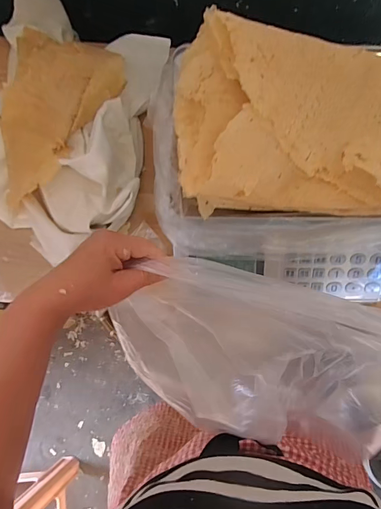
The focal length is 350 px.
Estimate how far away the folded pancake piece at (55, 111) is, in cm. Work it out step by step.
Edges: (64, 42), (17, 209)
True span ~ 26.0 cm
Apparent span = sqrt((64 - 17)**2 + (209 - 42)**2) = 173 px
Distance = focal length * true span / apparent span = 350 * 26.0 / 173 = 52.6 cm
